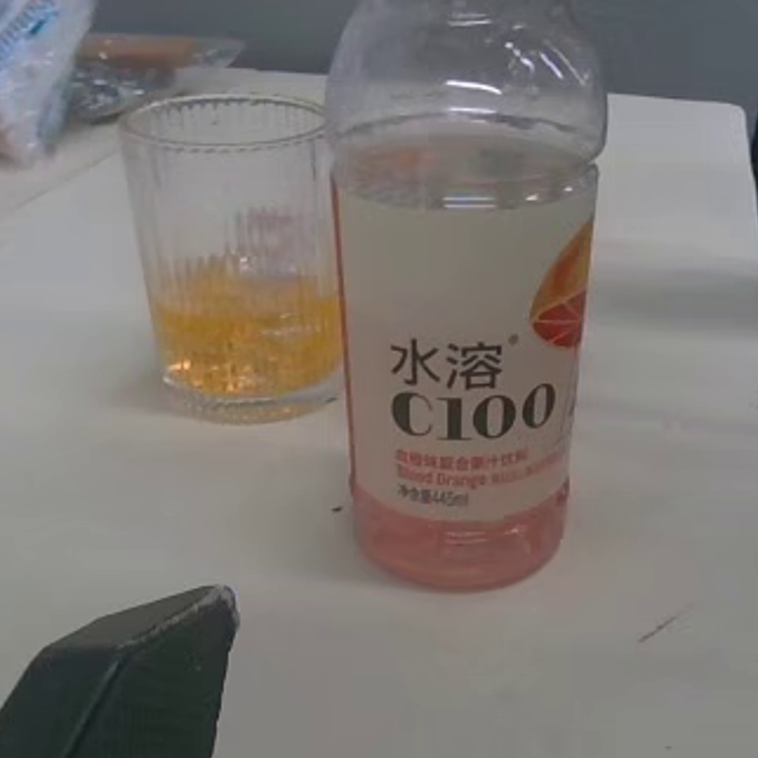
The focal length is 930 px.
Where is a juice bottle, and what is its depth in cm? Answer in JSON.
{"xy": [469, 97], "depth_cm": 18.6}
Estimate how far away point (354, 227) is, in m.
0.206
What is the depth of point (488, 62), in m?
0.185
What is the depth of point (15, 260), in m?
0.432
